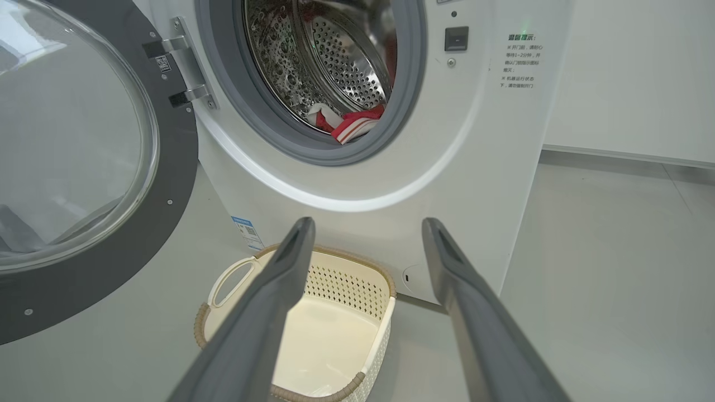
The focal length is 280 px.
Let me know the depth of the open door at (179,168).
about 435 millimeters
Let me know the depth of the point at (387,311).
about 383 millimeters
Let me know the depth of the point at (68,272).
about 328 millimeters
